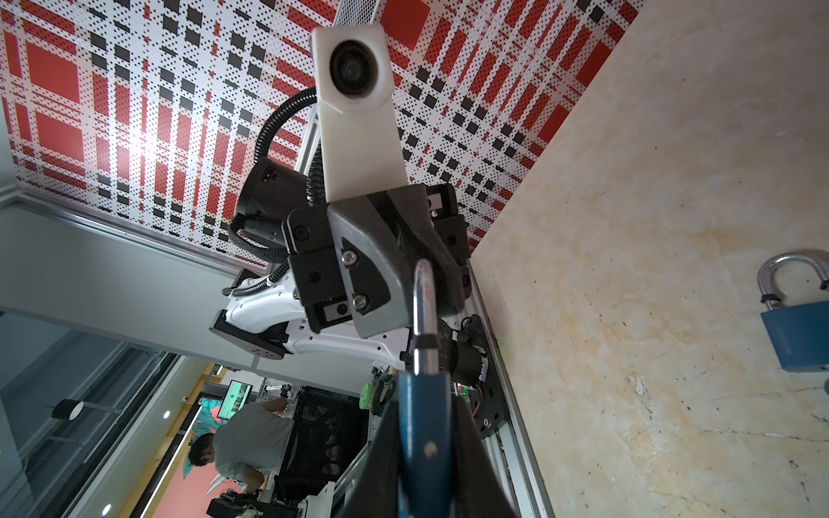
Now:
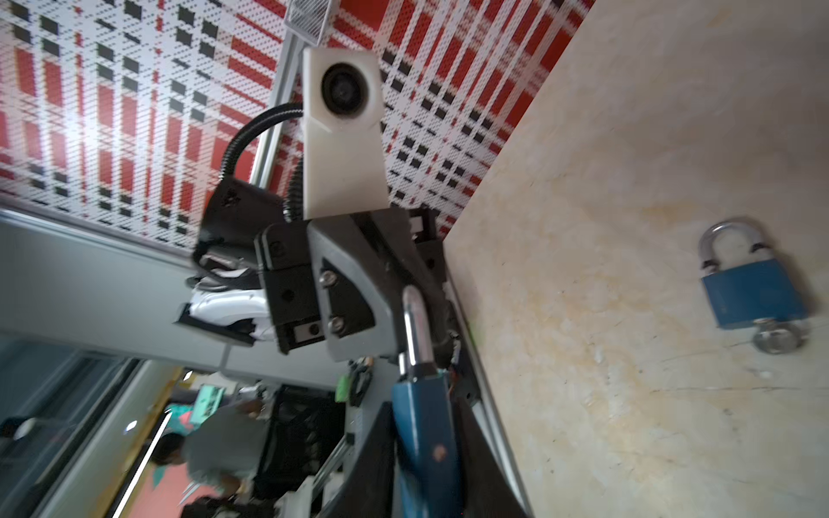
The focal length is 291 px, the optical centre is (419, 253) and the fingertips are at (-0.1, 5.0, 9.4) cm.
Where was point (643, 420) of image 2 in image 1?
[691, 462]
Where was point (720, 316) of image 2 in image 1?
[783, 356]
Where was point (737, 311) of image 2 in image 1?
[803, 353]
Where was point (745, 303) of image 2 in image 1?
[812, 345]
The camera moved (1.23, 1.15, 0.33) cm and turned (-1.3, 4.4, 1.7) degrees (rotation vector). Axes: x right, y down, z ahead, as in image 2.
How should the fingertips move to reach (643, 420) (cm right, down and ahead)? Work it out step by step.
Match in image 1: (691, 462)
Lens distortion: small, but non-square pixels can throw off triangulation
Depth by eye ≈ 25.3 cm
Right of the camera ≈ 19.5 cm
Down from the camera ≈ 13.7 cm
Offset = (right, down, depth) − fingertips = (19.5, 13.7, 25.3) − (-0.1, 5.0, 9.4) = (19.6, 8.7, 15.9) cm
Between the fingers? no
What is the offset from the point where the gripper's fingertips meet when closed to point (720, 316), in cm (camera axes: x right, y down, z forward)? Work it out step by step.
Match in image 1: (783, 356)
Lens distortion: small, but non-square pixels can throw off triangulation
Depth by eye ≈ 22.0 cm
Right of the camera ≈ 22.8 cm
Down from the camera ≈ 4.5 cm
Offset = (right, down, depth) − fingertips = (22.8, 4.5, 22.0) − (-0.1, 5.0, 9.4) = (22.9, -0.5, 12.6) cm
Between the fingers? no
